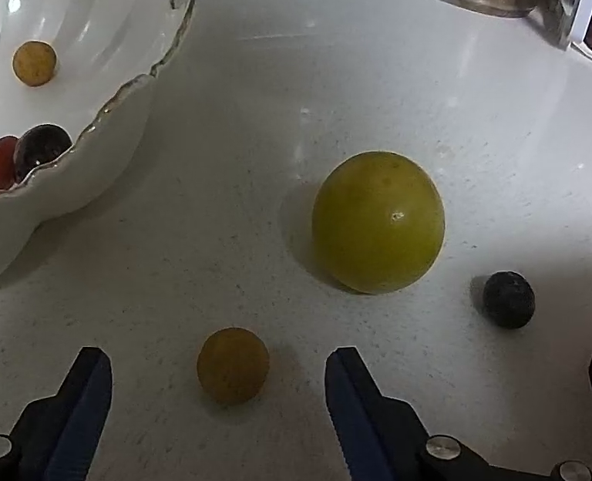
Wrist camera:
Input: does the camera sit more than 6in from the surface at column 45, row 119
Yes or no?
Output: yes
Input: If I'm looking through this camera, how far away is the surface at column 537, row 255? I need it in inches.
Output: 7.6in
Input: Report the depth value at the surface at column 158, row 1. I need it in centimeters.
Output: 19.8cm
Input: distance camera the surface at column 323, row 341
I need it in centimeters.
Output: 16.0cm
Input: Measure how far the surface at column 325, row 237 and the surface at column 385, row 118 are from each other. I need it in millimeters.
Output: 114mm
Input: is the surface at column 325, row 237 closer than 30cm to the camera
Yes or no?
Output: yes
